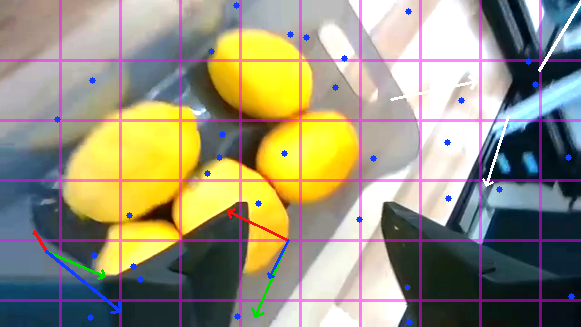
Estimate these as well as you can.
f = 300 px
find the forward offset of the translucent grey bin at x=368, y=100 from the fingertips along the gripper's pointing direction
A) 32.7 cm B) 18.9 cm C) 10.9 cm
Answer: B
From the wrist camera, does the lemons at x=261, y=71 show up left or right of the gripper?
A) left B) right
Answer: A
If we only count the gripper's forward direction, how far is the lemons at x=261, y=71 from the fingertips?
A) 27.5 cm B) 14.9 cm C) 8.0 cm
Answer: C
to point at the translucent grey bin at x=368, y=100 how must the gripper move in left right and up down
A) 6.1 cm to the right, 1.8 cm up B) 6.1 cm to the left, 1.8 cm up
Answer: A
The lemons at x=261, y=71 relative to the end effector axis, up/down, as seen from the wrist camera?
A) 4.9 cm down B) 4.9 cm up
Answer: B
